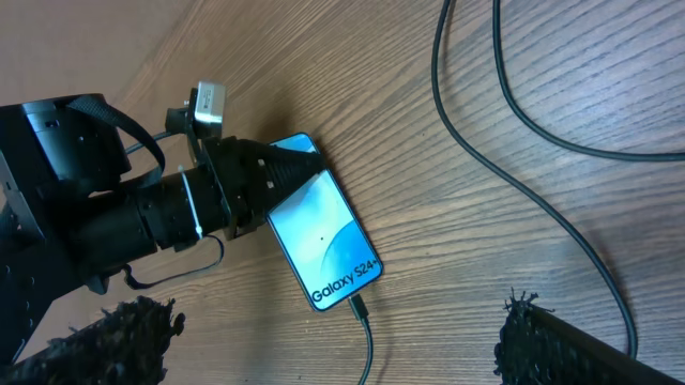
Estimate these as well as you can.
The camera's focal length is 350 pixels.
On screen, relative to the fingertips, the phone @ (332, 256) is higher.
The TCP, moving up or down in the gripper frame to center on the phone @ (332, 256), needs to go 11.5 cm down.
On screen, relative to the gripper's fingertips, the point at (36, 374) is lower.
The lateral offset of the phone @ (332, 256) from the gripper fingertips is 0.8 cm left.
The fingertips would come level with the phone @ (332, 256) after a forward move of 19.3 cm.
